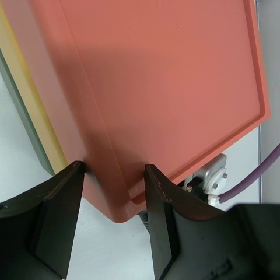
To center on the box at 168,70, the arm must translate right.
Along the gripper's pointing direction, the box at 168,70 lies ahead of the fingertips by 0.050 metres.
